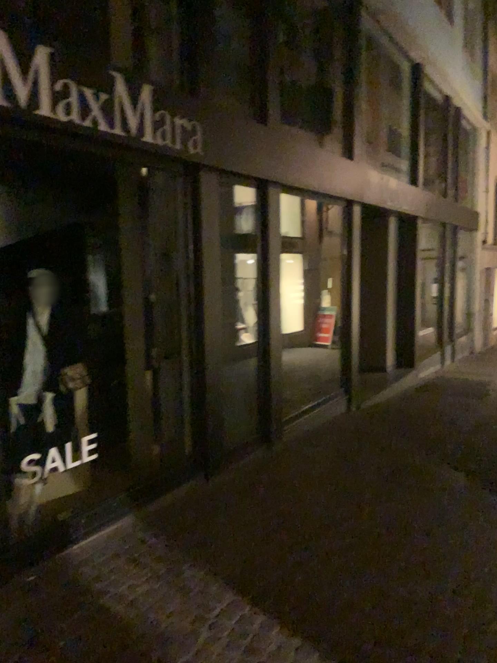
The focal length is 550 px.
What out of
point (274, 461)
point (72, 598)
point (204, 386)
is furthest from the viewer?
point (274, 461)

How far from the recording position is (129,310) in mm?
4652

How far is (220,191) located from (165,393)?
5.61ft

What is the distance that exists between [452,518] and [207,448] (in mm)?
1897

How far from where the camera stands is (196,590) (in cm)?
288

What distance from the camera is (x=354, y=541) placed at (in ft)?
11.3

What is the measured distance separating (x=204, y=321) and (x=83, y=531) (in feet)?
5.68

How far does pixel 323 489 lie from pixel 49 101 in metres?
3.26

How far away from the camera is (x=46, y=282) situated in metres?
3.89

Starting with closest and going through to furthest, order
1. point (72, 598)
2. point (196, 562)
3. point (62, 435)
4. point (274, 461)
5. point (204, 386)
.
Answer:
point (72, 598) < point (196, 562) < point (62, 435) < point (204, 386) < point (274, 461)

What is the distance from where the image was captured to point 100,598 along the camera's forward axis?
279 cm

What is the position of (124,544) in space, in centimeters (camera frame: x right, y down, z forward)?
(-75, 133, 336)

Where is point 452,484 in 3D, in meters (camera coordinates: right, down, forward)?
(1.67, 1.30, 4.51)

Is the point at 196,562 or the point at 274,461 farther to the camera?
the point at 274,461

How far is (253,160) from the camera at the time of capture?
4605mm

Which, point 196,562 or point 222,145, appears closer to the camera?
point 196,562

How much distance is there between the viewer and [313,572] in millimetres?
3062

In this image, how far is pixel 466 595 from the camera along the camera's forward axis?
2867mm

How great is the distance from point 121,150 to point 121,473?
2.61 metres

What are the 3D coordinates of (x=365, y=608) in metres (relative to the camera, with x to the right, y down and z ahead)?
(0.58, 1.40, 2.73)

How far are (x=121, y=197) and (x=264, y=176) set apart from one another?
1.22 metres

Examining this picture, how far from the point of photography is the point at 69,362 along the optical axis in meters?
4.01
